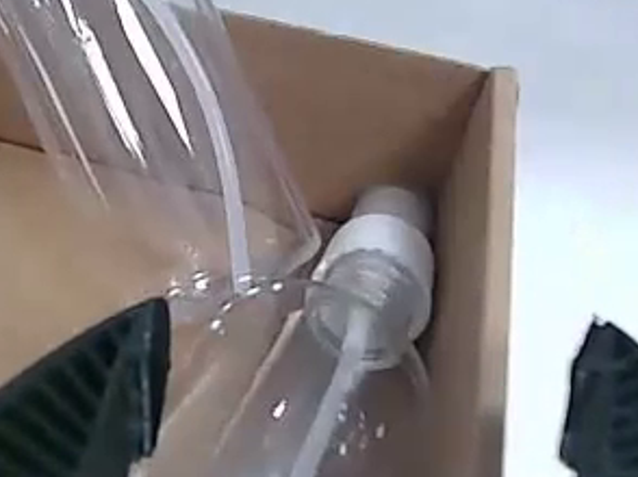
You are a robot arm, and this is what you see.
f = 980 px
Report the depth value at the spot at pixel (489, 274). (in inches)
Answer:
5.8 in
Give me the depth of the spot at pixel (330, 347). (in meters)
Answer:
0.196 m
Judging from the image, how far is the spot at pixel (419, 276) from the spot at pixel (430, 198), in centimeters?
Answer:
3.3 cm
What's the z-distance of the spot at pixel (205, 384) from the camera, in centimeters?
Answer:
19.1 cm
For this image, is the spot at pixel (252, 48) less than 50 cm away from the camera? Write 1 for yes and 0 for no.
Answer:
1
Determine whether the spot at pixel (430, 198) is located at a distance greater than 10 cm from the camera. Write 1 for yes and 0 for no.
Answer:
1
